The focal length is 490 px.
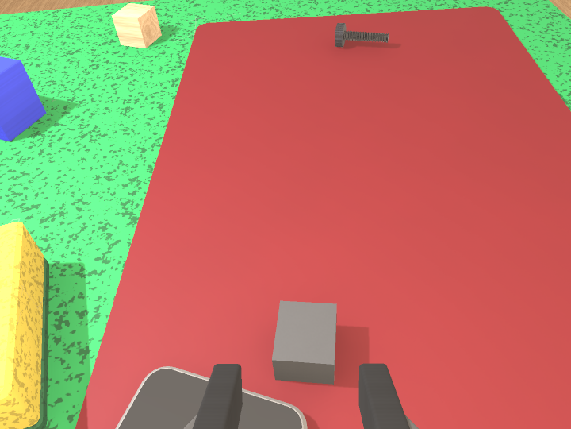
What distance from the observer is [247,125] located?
34.7 cm

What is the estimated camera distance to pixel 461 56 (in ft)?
1.299

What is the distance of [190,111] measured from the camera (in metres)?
0.364

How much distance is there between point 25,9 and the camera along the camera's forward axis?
86.51 inches

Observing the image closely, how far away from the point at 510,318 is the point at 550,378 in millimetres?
30

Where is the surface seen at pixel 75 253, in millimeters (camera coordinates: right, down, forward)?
(-119, 22, 274)

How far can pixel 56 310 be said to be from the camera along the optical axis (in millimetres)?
248

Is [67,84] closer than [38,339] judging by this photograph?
No

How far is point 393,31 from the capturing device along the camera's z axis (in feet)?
1.426

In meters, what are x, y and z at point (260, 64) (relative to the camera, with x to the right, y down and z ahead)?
(-0.021, -0.125, 0.407)

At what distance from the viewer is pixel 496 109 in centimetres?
34.2

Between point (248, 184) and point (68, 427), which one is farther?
point (248, 184)

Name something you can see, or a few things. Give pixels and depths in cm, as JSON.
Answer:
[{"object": "bolt", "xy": [356, 36], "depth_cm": 40.9}, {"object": "block", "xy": [305, 342], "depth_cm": 20.4}]

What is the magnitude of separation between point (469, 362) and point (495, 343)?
0.016 metres

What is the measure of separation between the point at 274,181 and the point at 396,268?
9.6 centimetres

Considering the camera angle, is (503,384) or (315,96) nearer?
(503,384)

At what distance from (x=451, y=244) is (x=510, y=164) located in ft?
0.265

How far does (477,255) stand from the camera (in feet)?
0.829
